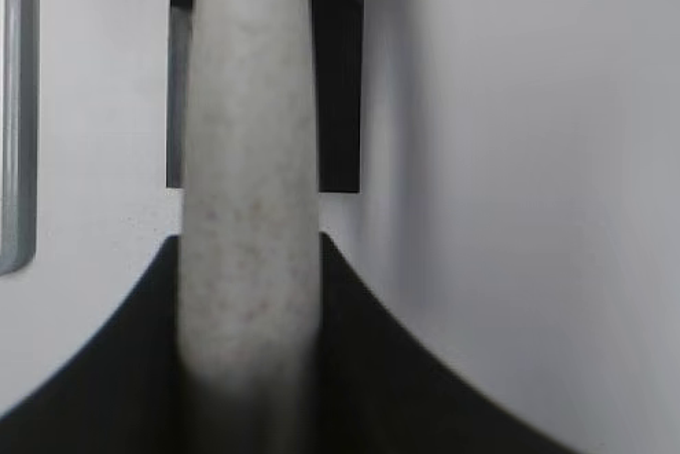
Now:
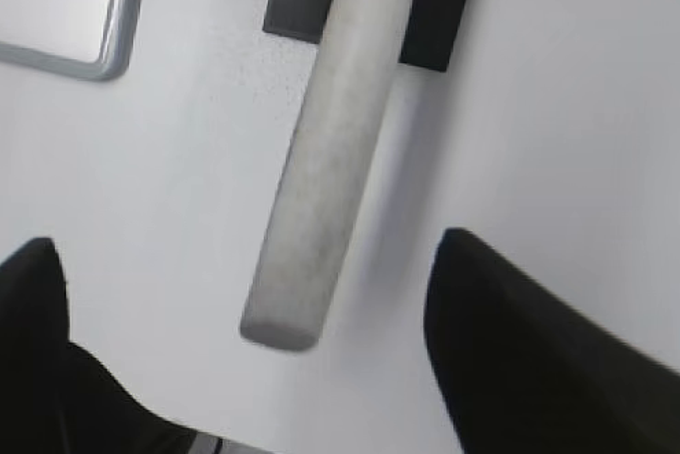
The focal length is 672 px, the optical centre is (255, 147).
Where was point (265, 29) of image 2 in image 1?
[170, 185]
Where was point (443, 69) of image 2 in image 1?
[357, 191]
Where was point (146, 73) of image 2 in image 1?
[57, 254]
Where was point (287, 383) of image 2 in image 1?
out of view
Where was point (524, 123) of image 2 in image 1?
[447, 228]
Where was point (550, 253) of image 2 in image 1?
[506, 355]
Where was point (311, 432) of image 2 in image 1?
out of view
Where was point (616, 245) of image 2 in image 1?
[568, 333]
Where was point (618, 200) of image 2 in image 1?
[559, 286]
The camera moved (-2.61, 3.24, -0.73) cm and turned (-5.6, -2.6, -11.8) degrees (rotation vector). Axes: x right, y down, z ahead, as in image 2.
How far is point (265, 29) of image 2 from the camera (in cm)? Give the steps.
In image 1: (170, 185)
Lens distortion: small
Without the rotation = (170, 185) rotated by (5.6, 2.6, 11.8) degrees = (201, 105)
Parallax in y = 105 - 29 = 76 px
Pixels from centre = 105 - 147 = -42 px
Depth = (focal length × move down - pixels from centre × move ahead) / parallax = (672 × 3.24 - (-42) × (-0.73)) / 76 = (2177.28 - 30.66) / 76 = 2146.62 / 76 = 28.2 cm
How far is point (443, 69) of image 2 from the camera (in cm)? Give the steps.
In image 1: (357, 191)
Lens distortion: small
Without the rotation = (357, 191) rotated by (5.6, 2.6, 11.8) degrees = (383, 149)
Parallax in y = 149 - 69 = 80 px
Pixels from centre = 149 - 147 = 2 px
Depth = (focal length × move down - pixels from centre × move ahead) / parallax = (672 × 3.24 - 2 × (-0.73)) / 80 = (2177.28 - (-1.46)) / 80 = 2178.74 / 80 = 27.2 cm
